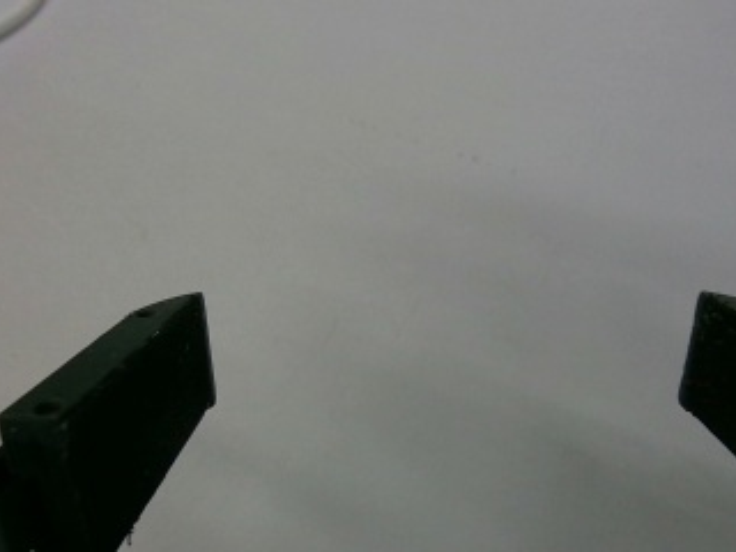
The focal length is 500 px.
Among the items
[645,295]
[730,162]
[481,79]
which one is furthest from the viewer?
[481,79]

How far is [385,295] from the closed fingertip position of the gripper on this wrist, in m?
0.04

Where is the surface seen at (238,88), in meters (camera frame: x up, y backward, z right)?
(0.079, -0.215, -0.055)

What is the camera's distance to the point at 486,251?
6.03 inches

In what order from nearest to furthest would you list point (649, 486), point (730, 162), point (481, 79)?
point (649, 486) → point (730, 162) → point (481, 79)

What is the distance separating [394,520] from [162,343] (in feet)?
0.23

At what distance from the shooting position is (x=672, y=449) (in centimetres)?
11.5

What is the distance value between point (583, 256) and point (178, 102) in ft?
0.56

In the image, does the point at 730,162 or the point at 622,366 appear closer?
the point at 622,366

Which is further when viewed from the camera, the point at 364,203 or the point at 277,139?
the point at 277,139

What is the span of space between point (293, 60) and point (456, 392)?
16.6 centimetres

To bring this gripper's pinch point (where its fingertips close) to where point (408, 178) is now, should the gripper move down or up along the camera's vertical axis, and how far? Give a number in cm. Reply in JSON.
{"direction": "up", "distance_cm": 4.1}

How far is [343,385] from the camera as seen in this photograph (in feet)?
0.44

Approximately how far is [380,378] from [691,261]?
0.323 feet

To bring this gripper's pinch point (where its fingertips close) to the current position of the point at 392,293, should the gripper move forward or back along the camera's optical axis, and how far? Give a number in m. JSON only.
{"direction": "forward", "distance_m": 0.037}

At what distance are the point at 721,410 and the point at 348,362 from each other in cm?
8.7

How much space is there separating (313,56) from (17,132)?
12.6cm

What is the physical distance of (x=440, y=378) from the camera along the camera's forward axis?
0.13 meters

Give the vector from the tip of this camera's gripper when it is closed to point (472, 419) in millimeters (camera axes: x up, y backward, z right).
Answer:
(-30, -14, 11)

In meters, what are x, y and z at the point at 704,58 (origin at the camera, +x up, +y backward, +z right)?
(0.089, -0.193, 0.137)

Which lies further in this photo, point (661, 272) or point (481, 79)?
point (481, 79)

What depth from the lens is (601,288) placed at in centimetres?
14.1

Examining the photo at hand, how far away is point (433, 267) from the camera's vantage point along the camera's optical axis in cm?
15.2

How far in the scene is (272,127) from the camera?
19.8 cm

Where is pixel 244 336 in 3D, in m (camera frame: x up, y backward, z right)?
(-0.018, -0.146, -0.035)

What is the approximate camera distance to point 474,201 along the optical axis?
165 mm

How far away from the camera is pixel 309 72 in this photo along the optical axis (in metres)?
0.22
